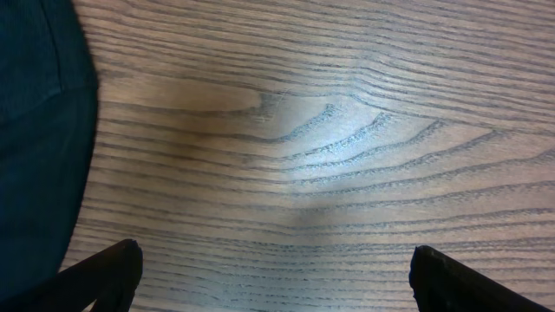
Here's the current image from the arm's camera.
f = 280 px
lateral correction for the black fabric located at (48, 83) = left by 0.11 m
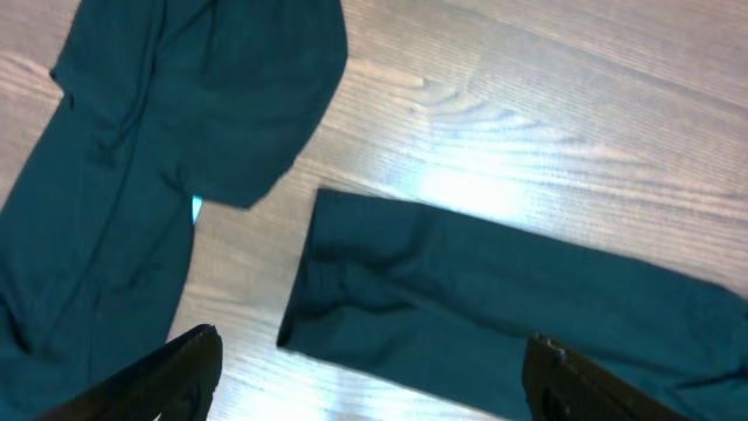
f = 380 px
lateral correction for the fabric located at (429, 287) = right by 0.06 m
